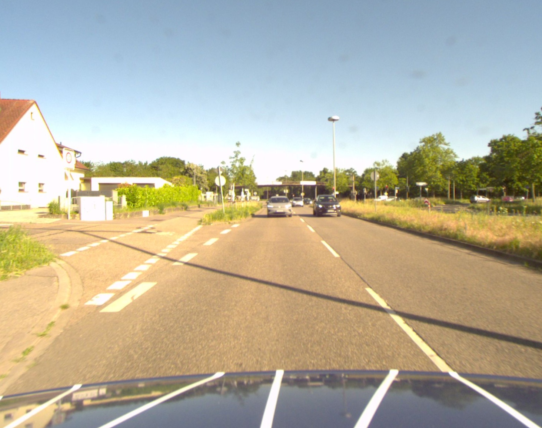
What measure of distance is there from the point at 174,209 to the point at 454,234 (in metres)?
22.5

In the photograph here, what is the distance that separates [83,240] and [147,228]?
382 cm

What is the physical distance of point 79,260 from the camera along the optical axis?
8251mm

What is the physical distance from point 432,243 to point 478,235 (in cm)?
155

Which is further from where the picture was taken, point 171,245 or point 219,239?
point 219,239

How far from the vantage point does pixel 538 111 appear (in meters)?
35.4

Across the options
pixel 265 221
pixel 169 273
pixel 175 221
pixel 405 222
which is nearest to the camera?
pixel 169 273

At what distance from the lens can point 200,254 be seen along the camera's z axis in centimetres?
961

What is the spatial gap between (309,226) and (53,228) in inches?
434

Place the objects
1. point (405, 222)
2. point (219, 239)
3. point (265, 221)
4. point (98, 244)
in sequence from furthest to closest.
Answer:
point (265, 221)
point (405, 222)
point (219, 239)
point (98, 244)

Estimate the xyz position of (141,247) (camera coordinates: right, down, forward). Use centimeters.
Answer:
(-385, 98, 1025)

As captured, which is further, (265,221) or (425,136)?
(425,136)

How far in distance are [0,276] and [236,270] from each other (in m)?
4.29

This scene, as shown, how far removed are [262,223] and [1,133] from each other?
1713 centimetres

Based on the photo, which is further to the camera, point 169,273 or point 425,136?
point 425,136

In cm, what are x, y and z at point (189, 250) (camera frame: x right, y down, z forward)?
(-239, 107, 1012)

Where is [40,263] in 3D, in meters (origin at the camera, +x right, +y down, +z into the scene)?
(-4.87, 1.04, 7.37)

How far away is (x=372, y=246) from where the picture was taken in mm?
10417

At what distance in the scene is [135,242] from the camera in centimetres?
1127

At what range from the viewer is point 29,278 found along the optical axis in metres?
6.62

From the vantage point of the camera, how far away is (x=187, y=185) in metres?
46.8

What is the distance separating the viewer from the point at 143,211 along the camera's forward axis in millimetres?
21745

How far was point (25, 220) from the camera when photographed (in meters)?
16.3
